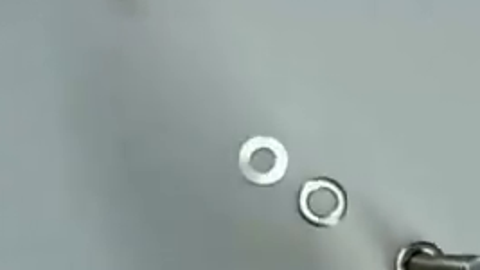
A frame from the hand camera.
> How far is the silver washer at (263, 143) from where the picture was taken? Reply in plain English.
The camera sees the silver washer at (263, 143) at a depth of 15.4 cm.
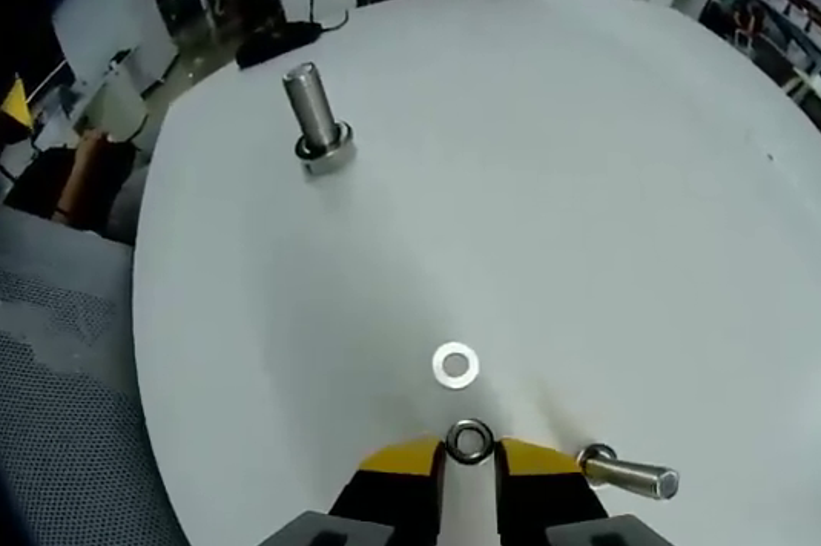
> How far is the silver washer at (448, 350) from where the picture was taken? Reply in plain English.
The camera sees the silver washer at (448, 350) at a depth of 13.7 cm.
